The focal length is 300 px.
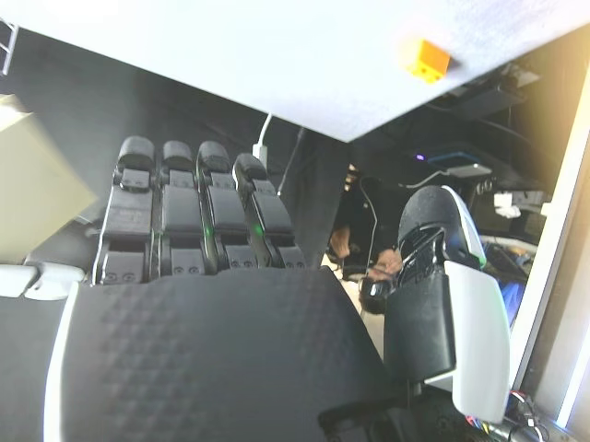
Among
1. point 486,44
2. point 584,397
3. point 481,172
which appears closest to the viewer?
point 486,44

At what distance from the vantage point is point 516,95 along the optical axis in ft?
1.813

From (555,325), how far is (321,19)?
16.88 inches

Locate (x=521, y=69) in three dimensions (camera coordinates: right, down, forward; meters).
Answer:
(0.421, -0.314, 0.518)

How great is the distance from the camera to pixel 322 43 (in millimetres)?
278

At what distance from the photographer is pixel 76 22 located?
0.343 m

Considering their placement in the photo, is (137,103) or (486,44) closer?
(486,44)

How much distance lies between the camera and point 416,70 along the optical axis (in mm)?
237

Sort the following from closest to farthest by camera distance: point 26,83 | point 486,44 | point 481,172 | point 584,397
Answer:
point 486,44
point 584,397
point 26,83
point 481,172

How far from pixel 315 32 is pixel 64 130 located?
1.809 ft

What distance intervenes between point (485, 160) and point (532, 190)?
24.5 cm

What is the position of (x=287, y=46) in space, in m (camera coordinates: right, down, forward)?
(-0.009, -0.199, 0.299)

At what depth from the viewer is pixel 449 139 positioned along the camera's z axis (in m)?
0.797

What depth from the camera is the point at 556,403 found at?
0.320 m

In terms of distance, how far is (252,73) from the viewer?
37.2cm

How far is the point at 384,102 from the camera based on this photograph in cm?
35.8

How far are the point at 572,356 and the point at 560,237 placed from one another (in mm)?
145

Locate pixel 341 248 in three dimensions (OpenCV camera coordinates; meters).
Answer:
(0.199, 0.046, 1.289)

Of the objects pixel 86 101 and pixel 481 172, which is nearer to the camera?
pixel 86 101

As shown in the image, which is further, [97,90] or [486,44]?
[97,90]

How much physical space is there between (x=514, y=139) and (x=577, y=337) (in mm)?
619

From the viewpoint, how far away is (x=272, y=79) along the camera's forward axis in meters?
0.376

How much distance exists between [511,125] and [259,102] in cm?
65.6
